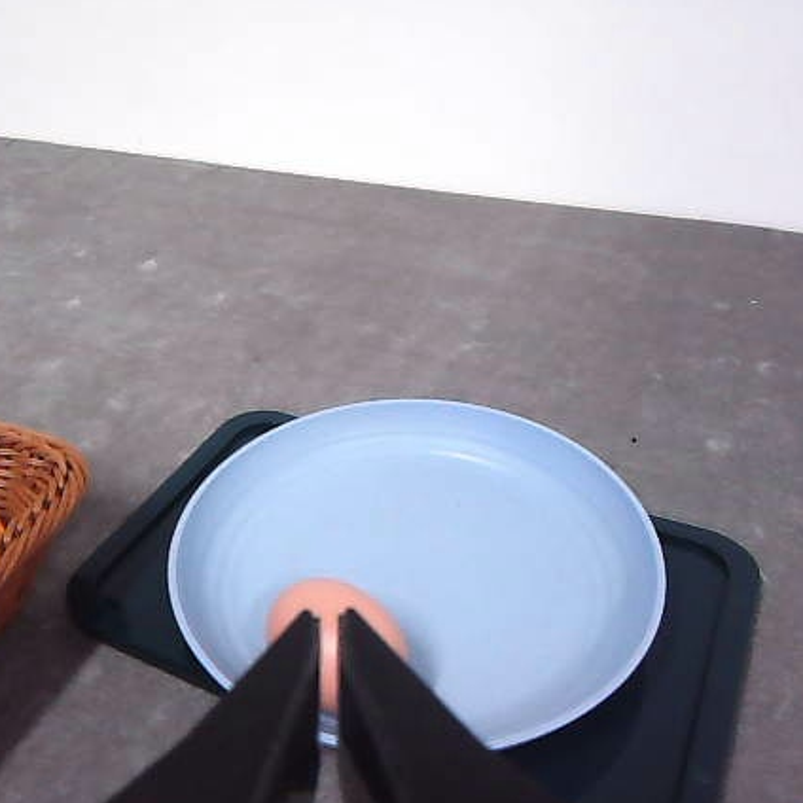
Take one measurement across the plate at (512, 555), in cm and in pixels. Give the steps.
Actual size: about 19.8 cm
Edges: (185, 510), (660, 615)
Apparent size = sqrt((660 - 185)^2 + (615 - 510)^2) = 486 px
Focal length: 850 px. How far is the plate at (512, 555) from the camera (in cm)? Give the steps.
Distance from the camera = focal length * actual size / apparent size = 850 * 19.8 / 486 = 34.6 cm
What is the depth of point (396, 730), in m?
0.09
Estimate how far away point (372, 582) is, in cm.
37.1
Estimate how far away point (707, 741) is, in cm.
30.5
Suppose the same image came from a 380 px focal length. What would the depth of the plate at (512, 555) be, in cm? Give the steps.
Distance from the camera = focal length * actual size / apparent size = 380 * 19.8 / 486 = 15.5 cm
